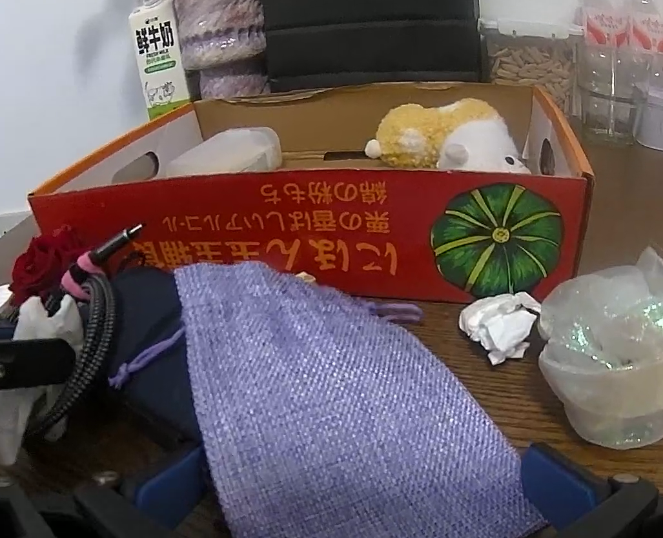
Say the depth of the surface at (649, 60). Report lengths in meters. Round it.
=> 0.45 m
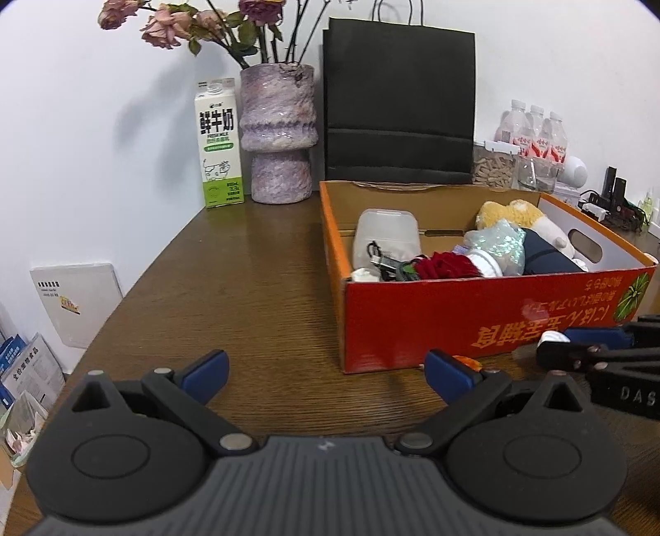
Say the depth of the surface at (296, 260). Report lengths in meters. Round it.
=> 0.34 m
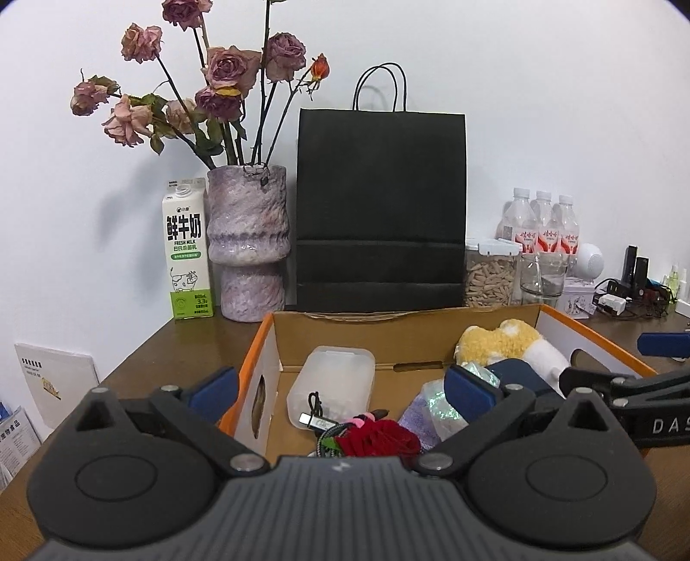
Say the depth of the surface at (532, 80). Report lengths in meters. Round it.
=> 0.49 m
